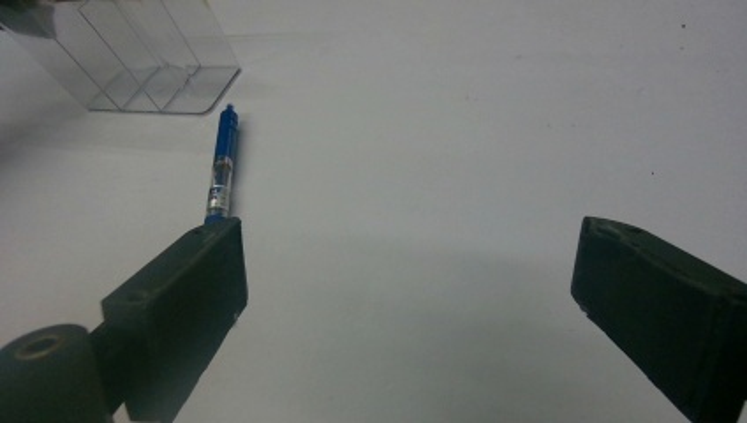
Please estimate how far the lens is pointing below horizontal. Around 52°.
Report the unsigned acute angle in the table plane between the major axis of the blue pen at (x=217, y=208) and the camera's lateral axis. Around 83°.
